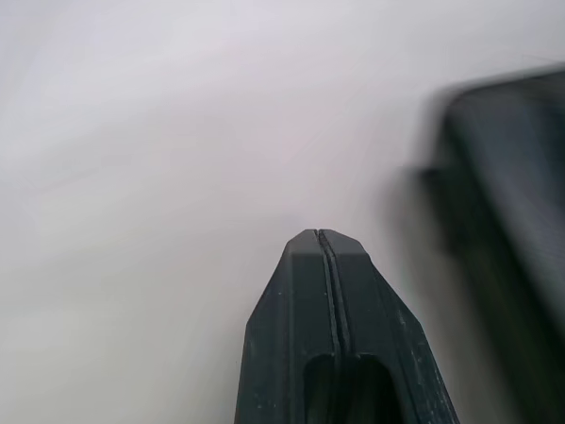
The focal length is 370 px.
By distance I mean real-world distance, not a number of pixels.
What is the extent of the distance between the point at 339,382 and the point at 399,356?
0.010 m

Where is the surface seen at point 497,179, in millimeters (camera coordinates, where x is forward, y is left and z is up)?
(85, -49, 7)

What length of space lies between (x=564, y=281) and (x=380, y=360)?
0.142 ft

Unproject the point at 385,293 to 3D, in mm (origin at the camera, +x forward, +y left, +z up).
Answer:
(67, -18, -15)

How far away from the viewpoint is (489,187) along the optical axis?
86 millimetres

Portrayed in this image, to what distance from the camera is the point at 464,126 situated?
0.300ft

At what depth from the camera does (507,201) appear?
0.083 m

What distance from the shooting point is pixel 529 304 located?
0.074 m

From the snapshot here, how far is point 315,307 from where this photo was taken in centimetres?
6.3

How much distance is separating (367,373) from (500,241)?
0.047m

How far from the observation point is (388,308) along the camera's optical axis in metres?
0.064

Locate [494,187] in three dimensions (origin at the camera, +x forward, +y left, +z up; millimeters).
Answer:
(85, -49, 6)

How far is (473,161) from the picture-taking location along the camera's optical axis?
0.290 ft

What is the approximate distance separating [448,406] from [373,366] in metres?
0.011

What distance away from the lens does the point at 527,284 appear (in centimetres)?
7.5

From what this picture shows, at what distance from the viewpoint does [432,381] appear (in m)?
0.054
